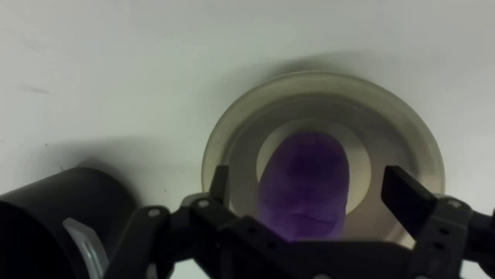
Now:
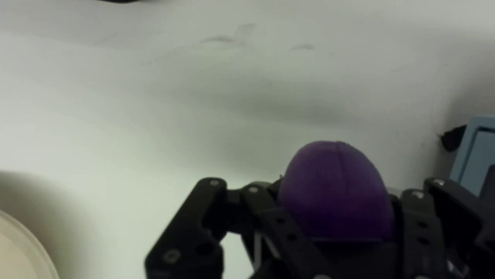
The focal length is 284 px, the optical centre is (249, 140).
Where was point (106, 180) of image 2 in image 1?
[458, 42]
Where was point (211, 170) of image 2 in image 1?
out of view
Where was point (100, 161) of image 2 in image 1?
[448, 16]
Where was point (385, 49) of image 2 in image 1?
out of view
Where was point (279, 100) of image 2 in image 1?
out of view
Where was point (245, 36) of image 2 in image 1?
out of view
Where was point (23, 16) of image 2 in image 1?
out of view
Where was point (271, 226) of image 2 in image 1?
on the gripper
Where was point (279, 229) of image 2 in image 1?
on the gripper
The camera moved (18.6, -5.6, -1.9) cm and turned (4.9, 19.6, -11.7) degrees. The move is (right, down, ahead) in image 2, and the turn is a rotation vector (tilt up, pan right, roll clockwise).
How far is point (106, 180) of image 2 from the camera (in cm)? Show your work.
Match in image 1: (458, 42)
Lens distortion: small
Without the rotation = (458, 42) rotated by (-4.9, -19.6, 11.7) degrees = (342, 109)
Shift in x = 342 − 106 = 236 px
Pixels from centre = 342 − 249 = 93 px
Depth = (focal length × move right − pixels from centre × move ahead) ÷ shift = (284 × 18.6 − 93 × (-1.9)) ÷ 236 = (5282.4 − (-176.7)) ÷ 236 = 5459.1 ÷ 236 = 23.1 cm
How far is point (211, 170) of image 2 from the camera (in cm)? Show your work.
Match in image 1: out of view, so can't triangulate
Depth by eye ≈ 23.7 cm
